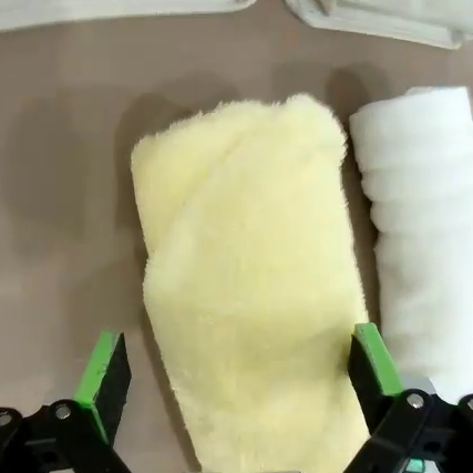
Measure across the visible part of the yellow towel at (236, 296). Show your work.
True size ≈ 8.2 cm
Endpoints: (145, 307), (360, 282)
Size in pixels = √((360 − 145)² + (307 − 282)²) = 216 px
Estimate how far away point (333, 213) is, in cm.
13.8
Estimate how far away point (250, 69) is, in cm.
20.9
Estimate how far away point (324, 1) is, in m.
0.22
